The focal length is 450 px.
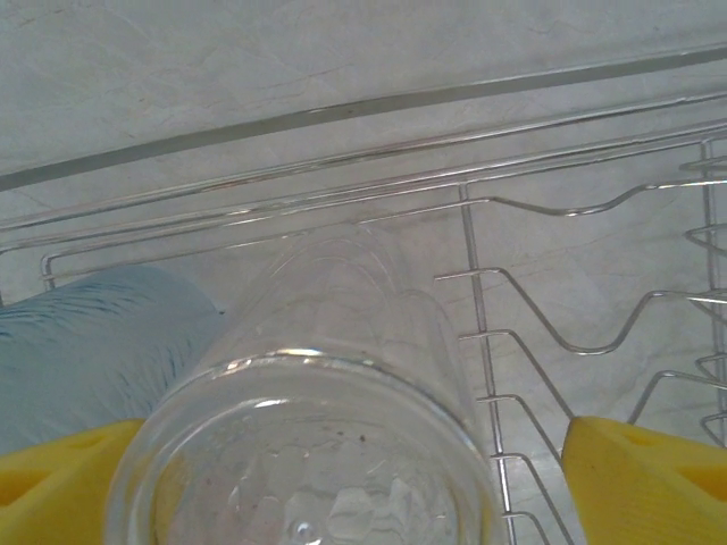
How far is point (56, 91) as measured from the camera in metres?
0.21

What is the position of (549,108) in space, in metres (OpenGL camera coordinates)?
(0.093, 0.080, -0.215)

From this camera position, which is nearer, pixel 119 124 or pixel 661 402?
pixel 119 124

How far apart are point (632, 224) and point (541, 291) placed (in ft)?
0.18

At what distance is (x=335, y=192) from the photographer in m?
0.22

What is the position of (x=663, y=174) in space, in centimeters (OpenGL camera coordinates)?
(15.3, 5.0, -21.9)

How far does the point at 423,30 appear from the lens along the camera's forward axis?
0.21 m

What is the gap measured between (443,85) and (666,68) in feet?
0.35

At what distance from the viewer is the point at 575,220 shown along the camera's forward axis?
22.2cm

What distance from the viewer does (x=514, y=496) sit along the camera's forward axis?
0.796ft

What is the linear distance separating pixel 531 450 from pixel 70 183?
275 mm

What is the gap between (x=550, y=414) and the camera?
0.775ft

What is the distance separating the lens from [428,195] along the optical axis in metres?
0.22

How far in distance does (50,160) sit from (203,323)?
0.369ft

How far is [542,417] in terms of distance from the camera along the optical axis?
23.6 centimetres

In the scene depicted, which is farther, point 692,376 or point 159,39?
point 692,376
